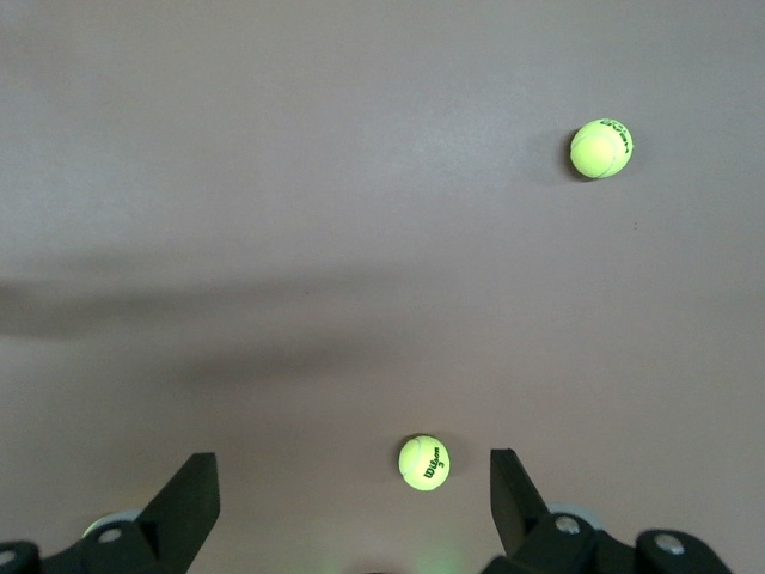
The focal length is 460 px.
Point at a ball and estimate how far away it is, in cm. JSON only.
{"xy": [601, 146], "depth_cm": 51.7}
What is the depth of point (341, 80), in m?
0.561
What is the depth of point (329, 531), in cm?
68.0
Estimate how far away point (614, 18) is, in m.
0.544
